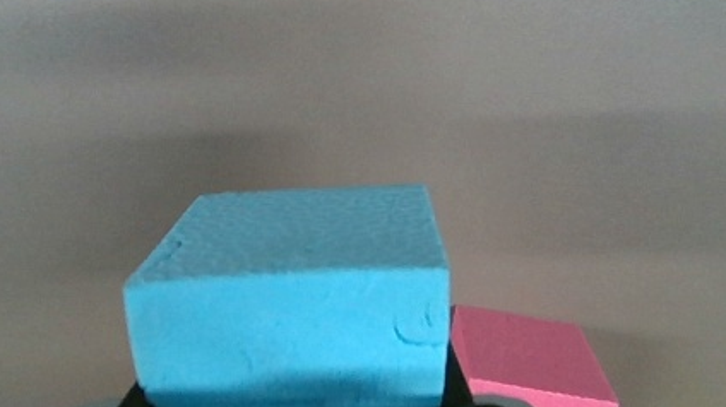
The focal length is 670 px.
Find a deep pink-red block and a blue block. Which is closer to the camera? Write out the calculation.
Deep pink-red block: pixel (529, 359), depth ≈ 28.2 cm
Blue block: pixel (286, 312), depth ≈ 11.3 cm
Comparison: 11.3 < 28.2
Closer: blue block
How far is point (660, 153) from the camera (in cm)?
29.2
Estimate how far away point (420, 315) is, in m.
0.112
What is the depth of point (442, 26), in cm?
28.6
